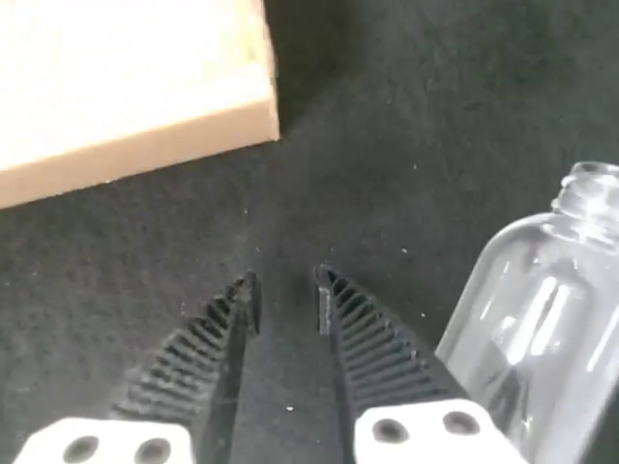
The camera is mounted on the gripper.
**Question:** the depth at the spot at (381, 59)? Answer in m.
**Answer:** about 0.135 m

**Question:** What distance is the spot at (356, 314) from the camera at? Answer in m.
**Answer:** about 0.107 m

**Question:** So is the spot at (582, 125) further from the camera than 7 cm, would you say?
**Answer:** yes

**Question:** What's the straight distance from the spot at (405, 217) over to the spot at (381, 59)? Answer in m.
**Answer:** about 0.049 m

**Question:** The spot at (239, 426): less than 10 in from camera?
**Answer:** yes

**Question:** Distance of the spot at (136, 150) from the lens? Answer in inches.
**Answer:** about 4.0 in

